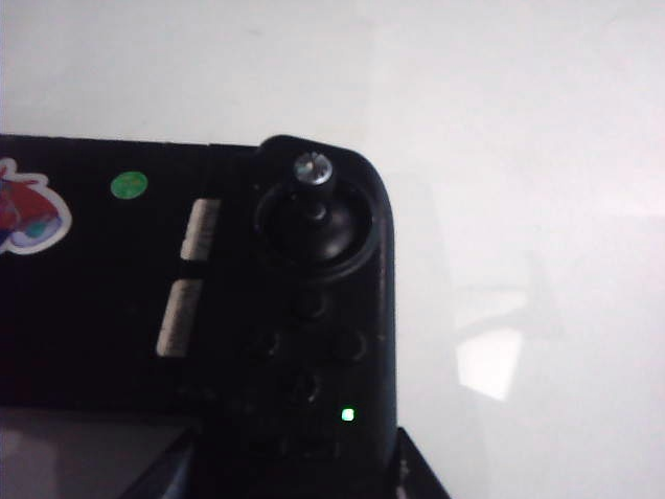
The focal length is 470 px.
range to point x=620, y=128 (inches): 7.5
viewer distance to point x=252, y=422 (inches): 3.8
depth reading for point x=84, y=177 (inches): 5.4
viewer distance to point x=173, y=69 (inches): 8.1
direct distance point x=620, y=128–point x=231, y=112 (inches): 6.1
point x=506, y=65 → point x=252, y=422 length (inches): 7.3
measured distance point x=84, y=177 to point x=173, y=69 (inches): 3.5
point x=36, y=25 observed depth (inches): 8.7
